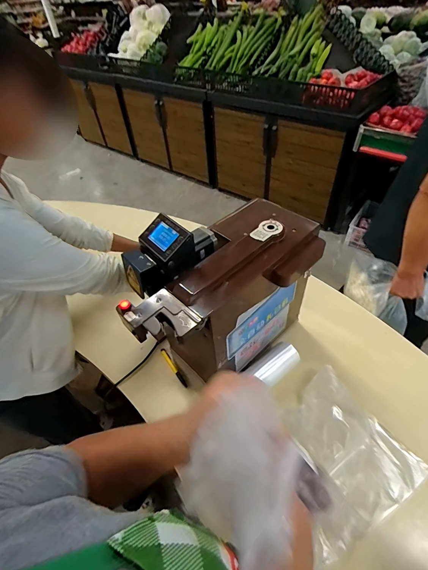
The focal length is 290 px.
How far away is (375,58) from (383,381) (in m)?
1.965

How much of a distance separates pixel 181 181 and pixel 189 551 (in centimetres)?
255.3

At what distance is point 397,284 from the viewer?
0.910 metres

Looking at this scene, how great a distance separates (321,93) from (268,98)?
1.080ft

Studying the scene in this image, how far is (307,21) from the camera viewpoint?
173.6 centimetres

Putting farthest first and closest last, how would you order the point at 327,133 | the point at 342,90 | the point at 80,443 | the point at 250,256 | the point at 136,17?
the point at 136,17 → the point at 327,133 → the point at 342,90 → the point at 250,256 → the point at 80,443

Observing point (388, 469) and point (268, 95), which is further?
point (268, 95)

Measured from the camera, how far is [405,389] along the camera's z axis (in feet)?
2.432

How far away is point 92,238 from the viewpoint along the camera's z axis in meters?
0.859

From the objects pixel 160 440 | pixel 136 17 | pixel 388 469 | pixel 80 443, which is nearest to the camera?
pixel 160 440

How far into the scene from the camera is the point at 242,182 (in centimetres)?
228.1

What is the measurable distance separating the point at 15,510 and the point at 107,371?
0.649m

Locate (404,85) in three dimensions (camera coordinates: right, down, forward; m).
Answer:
(1.097, -1.147, 1.686)

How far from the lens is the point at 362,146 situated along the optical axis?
166.6 centimetres

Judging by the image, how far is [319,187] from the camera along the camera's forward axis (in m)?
1.921

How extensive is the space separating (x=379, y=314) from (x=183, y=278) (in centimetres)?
74.9

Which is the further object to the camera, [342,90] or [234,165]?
[234,165]

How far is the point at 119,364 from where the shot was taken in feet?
2.751

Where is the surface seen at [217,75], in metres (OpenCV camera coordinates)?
(0.025, -1.341, 1.872)

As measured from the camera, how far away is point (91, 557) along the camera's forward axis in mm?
205

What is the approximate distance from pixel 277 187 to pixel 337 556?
1965mm

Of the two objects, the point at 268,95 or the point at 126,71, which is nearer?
the point at 268,95

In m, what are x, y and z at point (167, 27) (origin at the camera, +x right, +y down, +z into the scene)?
(-0.314, -1.755, 1.995)
